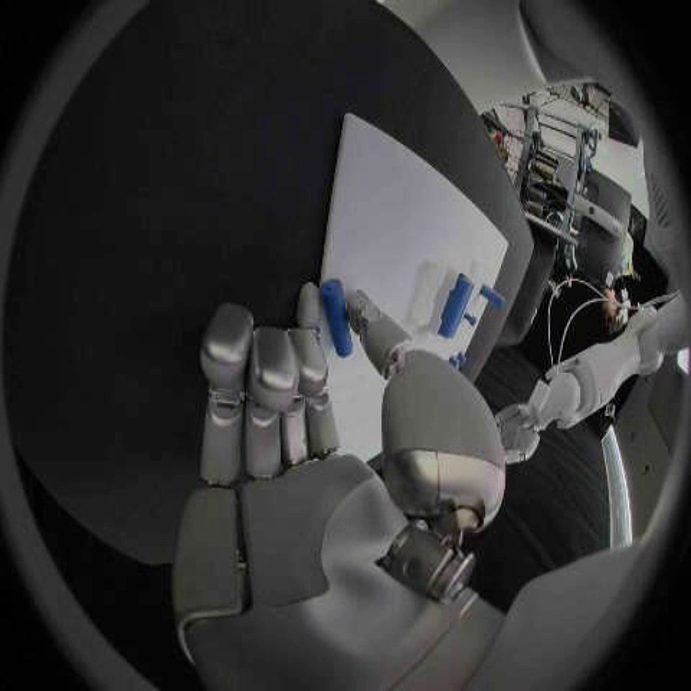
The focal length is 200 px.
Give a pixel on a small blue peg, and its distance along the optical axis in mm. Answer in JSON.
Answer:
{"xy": [334, 318], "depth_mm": 138}

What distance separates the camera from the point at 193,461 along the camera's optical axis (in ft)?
0.481

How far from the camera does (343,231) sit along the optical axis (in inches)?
4.81

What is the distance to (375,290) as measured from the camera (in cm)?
16.2

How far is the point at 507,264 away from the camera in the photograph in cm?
33.5

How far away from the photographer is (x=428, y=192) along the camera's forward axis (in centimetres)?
14.0

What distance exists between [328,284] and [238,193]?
73mm

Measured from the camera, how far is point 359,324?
0.124 metres

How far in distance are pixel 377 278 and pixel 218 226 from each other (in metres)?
0.122

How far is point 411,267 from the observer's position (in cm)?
17.1

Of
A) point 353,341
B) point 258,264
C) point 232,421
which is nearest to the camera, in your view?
point 232,421

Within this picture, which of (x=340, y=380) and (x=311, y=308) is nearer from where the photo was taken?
(x=311, y=308)

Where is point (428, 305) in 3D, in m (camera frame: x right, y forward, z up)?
(0.098, 0.200, 0.034)

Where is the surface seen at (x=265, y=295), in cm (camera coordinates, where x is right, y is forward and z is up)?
(-4.9, 12.0, 2.5)

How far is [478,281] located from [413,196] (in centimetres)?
21.1

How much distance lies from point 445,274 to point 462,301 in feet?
0.115

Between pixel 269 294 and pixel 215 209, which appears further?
pixel 269 294

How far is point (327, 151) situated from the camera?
94mm
